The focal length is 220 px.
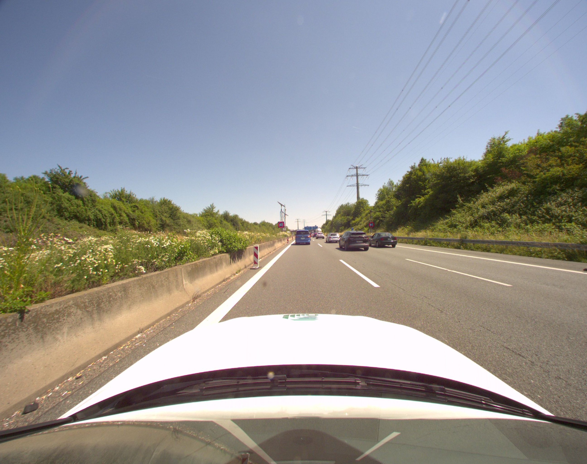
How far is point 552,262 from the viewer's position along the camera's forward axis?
958 cm

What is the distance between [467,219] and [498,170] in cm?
960

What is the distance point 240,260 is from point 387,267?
6196 millimetres

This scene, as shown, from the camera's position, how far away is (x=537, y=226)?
562 inches

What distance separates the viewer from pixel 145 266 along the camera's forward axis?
14.2ft

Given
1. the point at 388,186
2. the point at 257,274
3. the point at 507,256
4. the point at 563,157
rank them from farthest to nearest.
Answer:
the point at 388,186 > the point at 563,157 > the point at 507,256 > the point at 257,274

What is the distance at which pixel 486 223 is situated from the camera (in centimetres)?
1792

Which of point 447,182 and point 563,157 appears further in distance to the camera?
point 447,182

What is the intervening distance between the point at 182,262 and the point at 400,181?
55.3m

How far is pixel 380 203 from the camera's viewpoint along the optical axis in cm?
5667

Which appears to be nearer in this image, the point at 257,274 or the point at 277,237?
the point at 257,274

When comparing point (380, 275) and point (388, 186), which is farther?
point (388, 186)

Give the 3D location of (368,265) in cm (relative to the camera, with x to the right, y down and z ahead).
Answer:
(313, 152, 971)

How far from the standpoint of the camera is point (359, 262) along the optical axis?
10.6 m

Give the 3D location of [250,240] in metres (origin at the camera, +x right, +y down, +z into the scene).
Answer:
(-2.63, 0.56, 12.27)

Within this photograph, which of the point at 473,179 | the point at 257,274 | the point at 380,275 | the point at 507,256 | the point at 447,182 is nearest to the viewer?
the point at 380,275

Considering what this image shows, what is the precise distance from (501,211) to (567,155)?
5825 mm

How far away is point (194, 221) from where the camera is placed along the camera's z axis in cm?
5558

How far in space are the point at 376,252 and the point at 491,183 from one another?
23.1m

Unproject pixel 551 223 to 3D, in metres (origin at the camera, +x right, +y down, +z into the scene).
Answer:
(16.59, -0.46, 14.35)

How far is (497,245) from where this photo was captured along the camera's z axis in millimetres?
14820

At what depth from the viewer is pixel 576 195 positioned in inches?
568

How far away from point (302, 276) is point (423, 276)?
3.94 m
